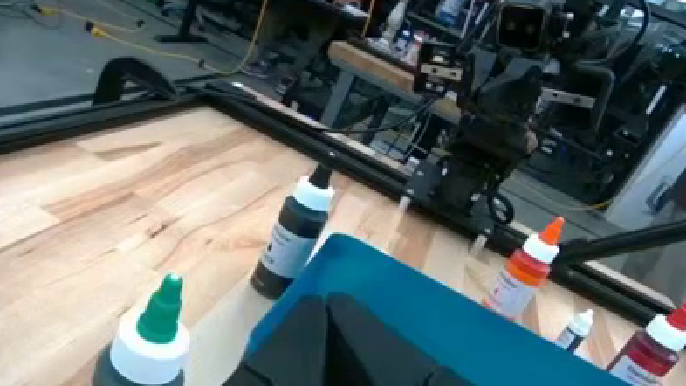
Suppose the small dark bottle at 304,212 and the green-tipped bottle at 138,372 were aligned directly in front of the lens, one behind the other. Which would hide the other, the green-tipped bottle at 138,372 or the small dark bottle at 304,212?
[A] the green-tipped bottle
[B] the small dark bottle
A
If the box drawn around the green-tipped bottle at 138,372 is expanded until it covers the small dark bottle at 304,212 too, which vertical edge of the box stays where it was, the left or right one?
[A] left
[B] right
A
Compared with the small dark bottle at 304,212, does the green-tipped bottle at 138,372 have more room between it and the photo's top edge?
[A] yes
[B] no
A
